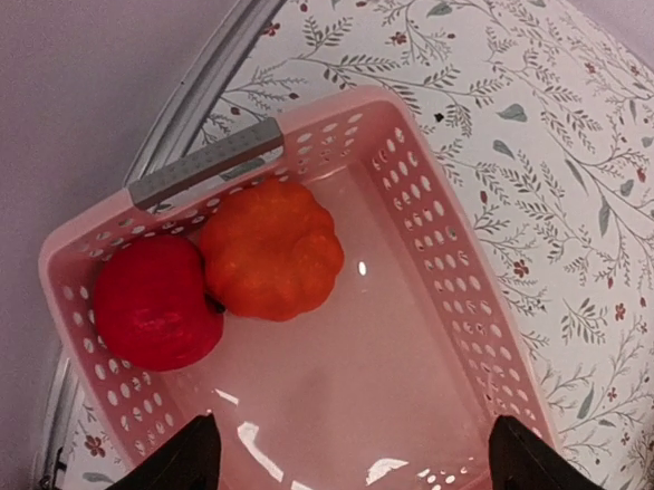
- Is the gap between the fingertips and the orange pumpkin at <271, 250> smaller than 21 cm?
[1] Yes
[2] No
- 1
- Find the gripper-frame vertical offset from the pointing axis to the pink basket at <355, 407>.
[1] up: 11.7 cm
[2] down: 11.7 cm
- 2
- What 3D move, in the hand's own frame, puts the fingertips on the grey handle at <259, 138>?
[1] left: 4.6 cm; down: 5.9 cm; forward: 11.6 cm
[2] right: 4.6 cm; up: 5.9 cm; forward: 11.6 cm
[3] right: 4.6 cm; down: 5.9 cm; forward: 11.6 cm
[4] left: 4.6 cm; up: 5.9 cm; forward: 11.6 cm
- 4
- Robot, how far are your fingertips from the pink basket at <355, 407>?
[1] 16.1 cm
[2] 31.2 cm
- 1
